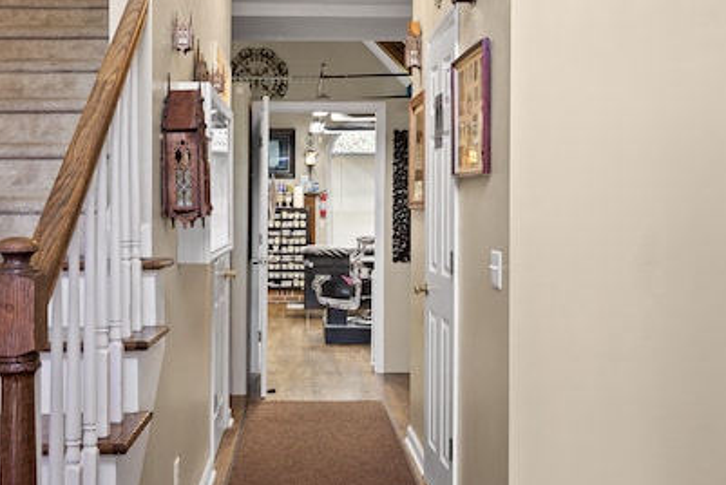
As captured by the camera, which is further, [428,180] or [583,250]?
[428,180]

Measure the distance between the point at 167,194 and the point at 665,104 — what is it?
1585 millimetres

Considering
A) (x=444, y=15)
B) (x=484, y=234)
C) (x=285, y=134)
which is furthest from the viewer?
(x=285, y=134)

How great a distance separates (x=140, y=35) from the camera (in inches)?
84.8

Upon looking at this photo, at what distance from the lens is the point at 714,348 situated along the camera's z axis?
8.10ft

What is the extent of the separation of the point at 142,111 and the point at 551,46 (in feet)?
4.15

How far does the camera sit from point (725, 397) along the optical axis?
2.48 meters

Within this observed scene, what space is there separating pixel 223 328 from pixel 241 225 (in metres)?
1.29

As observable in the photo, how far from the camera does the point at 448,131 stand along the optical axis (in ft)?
11.0

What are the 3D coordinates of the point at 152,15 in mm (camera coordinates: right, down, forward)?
(-657, -711, 2418)

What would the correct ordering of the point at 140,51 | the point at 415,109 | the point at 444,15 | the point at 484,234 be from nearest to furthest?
the point at 140,51, the point at 484,234, the point at 444,15, the point at 415,109

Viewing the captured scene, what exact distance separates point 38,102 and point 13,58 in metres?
0.44

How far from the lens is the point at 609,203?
243cm

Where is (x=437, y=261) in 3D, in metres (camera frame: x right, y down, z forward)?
(0.34, 0.09, 3.67)

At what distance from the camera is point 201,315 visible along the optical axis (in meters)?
3.56

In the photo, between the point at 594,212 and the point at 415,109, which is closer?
the point at 594,212

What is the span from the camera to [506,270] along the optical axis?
2.48 m

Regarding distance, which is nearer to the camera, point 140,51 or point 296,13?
point 140,51

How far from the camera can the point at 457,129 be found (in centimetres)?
307

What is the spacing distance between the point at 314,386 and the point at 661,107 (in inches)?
170

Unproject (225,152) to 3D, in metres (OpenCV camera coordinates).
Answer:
(-0.75, -0.49, 4.27)

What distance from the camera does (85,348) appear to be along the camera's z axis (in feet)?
5.41

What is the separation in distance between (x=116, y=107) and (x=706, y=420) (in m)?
1.95
